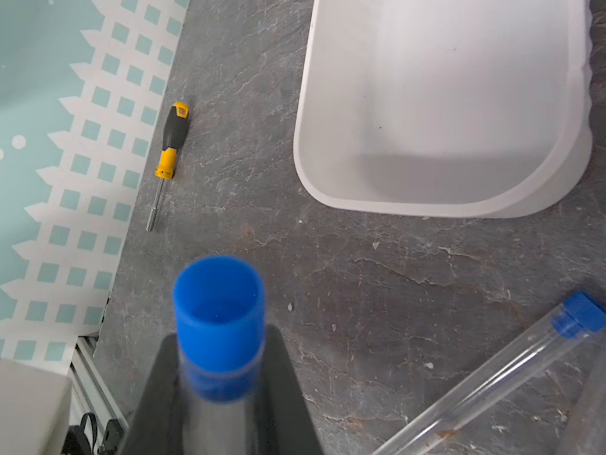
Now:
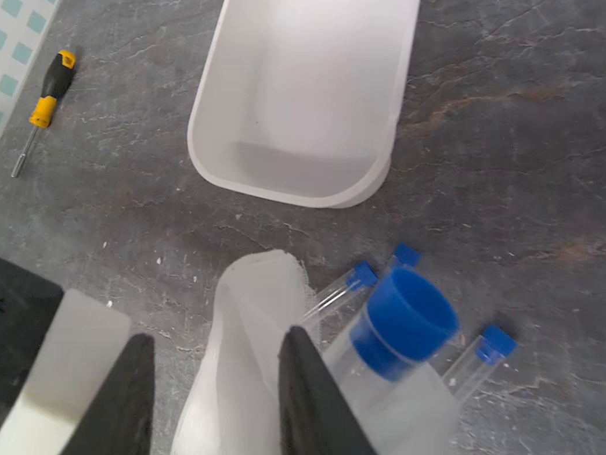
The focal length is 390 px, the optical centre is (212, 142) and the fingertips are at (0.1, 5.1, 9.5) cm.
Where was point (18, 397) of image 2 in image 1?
out of view
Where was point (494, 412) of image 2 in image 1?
out of view
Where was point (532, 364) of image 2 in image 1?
out of view
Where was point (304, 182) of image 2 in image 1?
[455, 188]
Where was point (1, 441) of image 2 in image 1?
out of view
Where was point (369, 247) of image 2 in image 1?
[584, 269]
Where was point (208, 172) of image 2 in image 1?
[326, 195]
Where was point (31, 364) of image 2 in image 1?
out of view
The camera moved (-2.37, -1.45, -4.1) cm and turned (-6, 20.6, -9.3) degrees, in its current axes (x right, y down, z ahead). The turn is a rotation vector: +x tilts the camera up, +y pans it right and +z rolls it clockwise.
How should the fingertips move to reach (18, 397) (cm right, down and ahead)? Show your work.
In image 1: out of view, so can't triangulate
Estimated depth ≈ 8.1 cm
Right of the camera ≈ -4.0 cm
Down from the camera ≈ 4.9 cm
From the fingertips = (right, down, depth) − fingertips = (-4.0, 4.9, 8.1) − (0.1, 5.1, 9.5) = (-4.1, -0.2, -1.4) cm
Is that point where the fingertips would close? maybe
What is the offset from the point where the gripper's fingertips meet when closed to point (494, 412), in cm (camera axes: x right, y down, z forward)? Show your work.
In image 1: out of view, so can't triangulate
Estimated depth ≈ 23.3 cm
Right of the camera ≈ 16.9 cm
Down from the camera ≈ 15.0 cm
From the fingertips = (right, down, depth) − fingertips = (16.9, 15.0, 23.3) − (0.1, 5.1, 9.5) = (16.8, 9.9, 13.8) cm
Is that point where the fingertips would close? no
